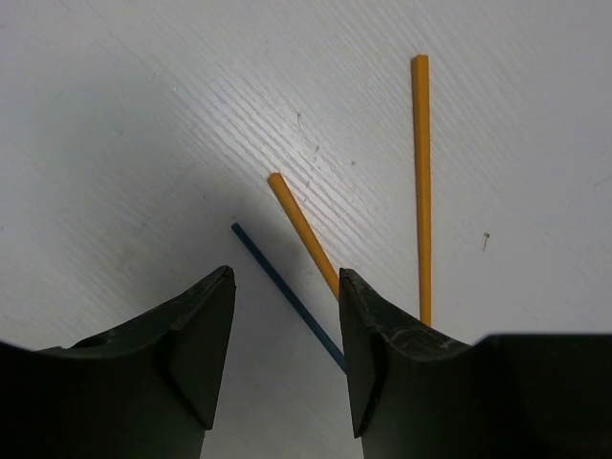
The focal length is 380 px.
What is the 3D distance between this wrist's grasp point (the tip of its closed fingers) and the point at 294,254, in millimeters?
48

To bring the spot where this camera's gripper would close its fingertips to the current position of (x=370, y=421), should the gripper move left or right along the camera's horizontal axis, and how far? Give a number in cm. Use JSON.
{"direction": "right", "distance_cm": 2.1}

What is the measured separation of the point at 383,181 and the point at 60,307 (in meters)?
0.176

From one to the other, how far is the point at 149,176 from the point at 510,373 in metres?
0.179

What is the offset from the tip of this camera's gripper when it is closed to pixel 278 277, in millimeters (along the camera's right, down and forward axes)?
(-5, 7, 48)

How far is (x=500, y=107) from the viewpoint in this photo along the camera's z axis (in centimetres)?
20.2

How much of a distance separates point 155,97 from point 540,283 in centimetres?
23.6

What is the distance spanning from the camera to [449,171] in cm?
20.3

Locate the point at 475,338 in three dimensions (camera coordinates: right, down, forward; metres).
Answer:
(0.104, 0.062, 0.219)

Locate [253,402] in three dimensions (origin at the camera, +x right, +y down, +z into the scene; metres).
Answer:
(-0.025, 0.092, 0.204)

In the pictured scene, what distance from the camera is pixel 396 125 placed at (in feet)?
0.642

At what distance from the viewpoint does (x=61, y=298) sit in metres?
0.183

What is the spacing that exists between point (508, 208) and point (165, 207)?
186 mm

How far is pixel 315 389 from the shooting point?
0.684 ft

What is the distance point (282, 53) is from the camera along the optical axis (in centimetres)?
18.3

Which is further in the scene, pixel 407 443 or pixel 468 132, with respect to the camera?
pixel 468 132

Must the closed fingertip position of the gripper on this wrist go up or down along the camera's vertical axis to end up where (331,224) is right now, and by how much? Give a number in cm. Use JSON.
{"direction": "up", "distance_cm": 2.1}

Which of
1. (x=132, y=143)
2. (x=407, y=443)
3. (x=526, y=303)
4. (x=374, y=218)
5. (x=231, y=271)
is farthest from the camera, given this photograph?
(x=526, y=303)

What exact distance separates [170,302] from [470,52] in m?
0.194

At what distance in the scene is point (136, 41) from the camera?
0.173 metres

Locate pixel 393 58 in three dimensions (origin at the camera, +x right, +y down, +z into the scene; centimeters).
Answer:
(4.8, -8.9, 19.1)

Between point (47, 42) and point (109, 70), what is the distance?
28 mm

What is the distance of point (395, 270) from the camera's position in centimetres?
20.6

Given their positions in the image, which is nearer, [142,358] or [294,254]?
[142,358]

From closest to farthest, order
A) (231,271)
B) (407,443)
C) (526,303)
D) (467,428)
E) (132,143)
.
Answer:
(467,428)
(407,443)
(231,271)
(132,143)
(526,303)

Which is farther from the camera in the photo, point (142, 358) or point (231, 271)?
point (231, 271)

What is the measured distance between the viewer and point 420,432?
5.6 cm
